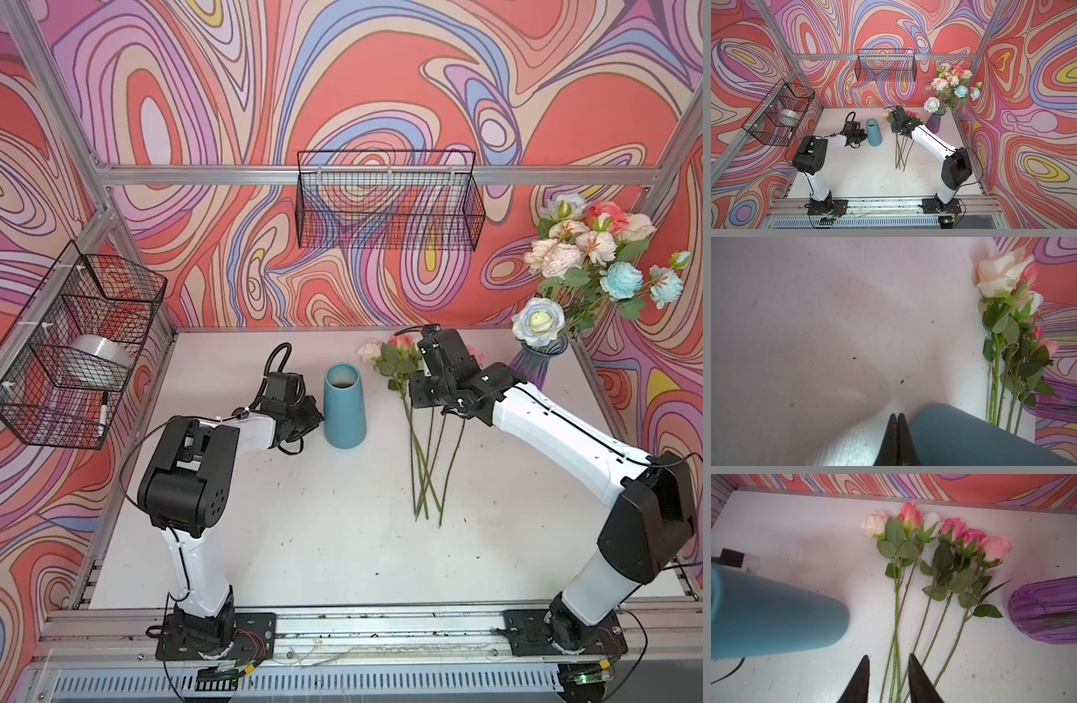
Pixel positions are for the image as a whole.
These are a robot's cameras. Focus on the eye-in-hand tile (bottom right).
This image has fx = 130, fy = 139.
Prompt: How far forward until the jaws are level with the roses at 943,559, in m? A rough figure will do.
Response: about 0.22 m

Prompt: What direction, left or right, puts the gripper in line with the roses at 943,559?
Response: right

